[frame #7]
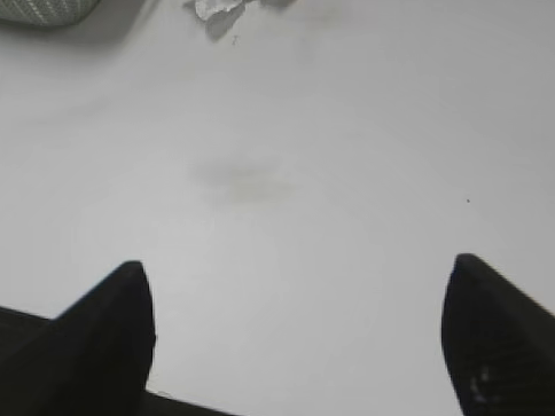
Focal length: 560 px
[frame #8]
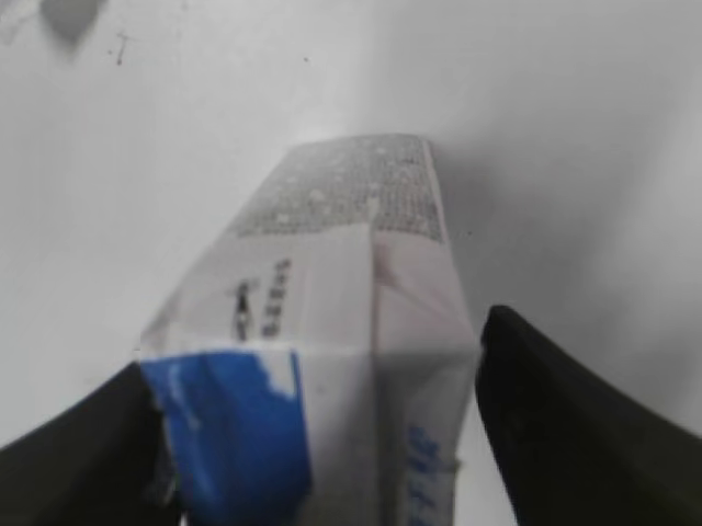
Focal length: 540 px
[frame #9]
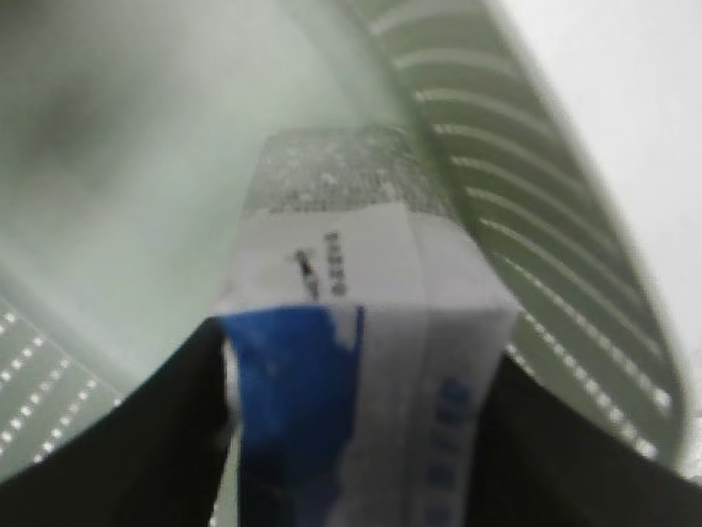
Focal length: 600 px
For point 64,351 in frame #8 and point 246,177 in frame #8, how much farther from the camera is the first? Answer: 24 millimetres.
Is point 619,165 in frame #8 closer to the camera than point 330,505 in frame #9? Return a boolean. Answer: False
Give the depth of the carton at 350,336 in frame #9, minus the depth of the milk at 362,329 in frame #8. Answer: 27 millimetres.
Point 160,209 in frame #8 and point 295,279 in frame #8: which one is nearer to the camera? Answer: Point 295,279 in frame #8.
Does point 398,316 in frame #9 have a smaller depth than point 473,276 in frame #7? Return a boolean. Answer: True
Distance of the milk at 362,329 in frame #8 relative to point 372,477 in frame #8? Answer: 19 millimetres.
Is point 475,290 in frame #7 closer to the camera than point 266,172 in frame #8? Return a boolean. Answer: True
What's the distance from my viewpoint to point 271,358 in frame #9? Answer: 86 millimetres.
